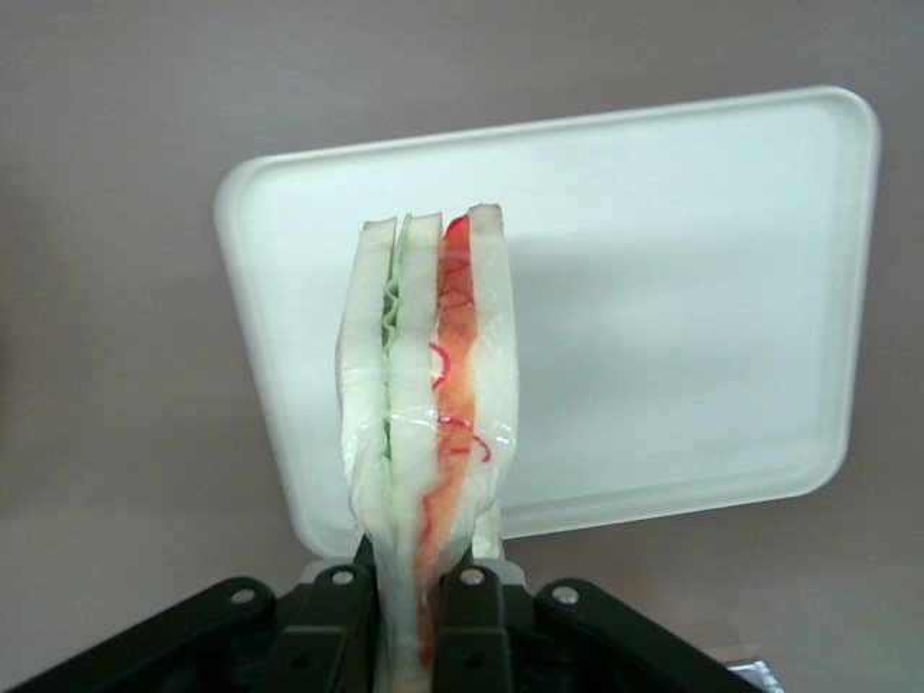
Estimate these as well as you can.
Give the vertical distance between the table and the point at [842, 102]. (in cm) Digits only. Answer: 0.0
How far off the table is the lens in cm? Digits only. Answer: 33.9
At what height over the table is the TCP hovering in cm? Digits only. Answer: 19.9
